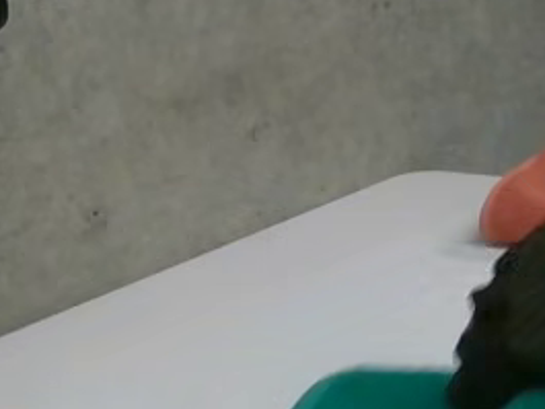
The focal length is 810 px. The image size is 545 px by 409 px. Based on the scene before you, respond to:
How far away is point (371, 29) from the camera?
970 mm

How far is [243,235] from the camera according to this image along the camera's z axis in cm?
87.8

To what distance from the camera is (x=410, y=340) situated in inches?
21.95

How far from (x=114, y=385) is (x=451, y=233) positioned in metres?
0.357

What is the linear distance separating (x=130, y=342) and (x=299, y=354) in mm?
153

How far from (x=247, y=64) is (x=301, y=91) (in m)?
0.080

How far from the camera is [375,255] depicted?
0.739 m

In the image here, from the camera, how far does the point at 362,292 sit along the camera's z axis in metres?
0.659

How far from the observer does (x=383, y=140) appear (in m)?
1.003

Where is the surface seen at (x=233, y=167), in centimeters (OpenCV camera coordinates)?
(-4.1, -3.9, 86.0)

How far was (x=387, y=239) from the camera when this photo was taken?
0.778 meters

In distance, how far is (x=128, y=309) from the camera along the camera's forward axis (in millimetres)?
725

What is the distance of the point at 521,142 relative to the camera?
1.194 meters

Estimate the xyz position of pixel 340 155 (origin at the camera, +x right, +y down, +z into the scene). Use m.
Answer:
(0.081, -0.058, 0.959)

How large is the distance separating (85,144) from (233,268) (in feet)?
0.595

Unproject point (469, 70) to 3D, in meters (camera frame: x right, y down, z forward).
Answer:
(0.269, -0.182, 1.097)
